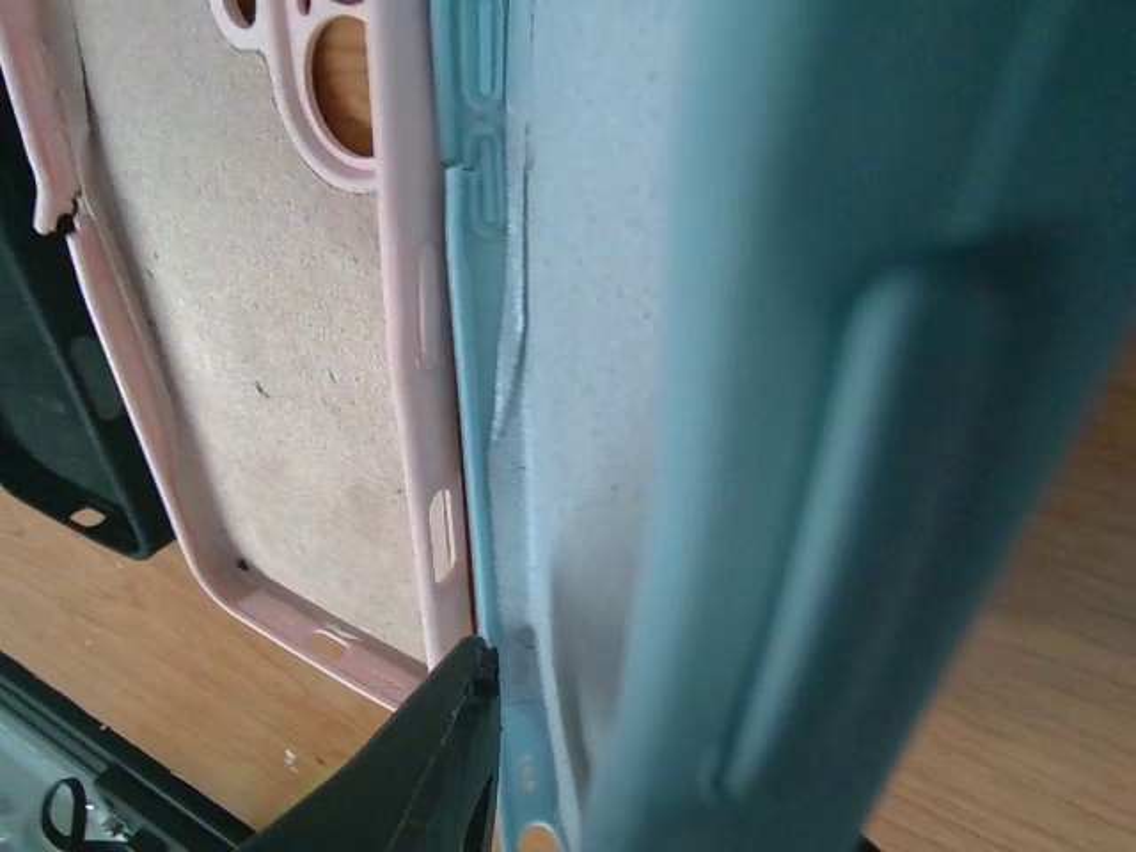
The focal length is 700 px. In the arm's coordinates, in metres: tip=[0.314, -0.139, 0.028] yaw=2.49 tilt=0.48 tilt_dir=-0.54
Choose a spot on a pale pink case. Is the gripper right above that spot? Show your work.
Pale pink case: pixel (41, 61)
Going straight down, the gripper lands at: (612, 606)
Offset right in the picture ≈ -0.101 m
Offset up in the picture ≈ 0.073 m
Picture right, in the arm's axes = (cos(yaw), sin(yaw)) = (cos(2.49), sin(2.49)) = (-0.795, 0.606)
Picture up, in the arm's axes = (-sin(yaw), cos(yaw)) = (-0.606, -0.795)
Move = offset right * picture right + offset up * picture up = -0.101 * (-0.795, 0.606) + 0.073 * (-0.606, -0.795) = (0.036, -0.119) m
New position = tip + move = (0.314, -0.139) + (0.036, -0.119) = (0.350, -0.258) m
Length of the move = sqrt(0.036^2 + (-0.119)^2) = 0.124 m
Lined up (within 0.02 m)? 0.124 >= 0.02, so no
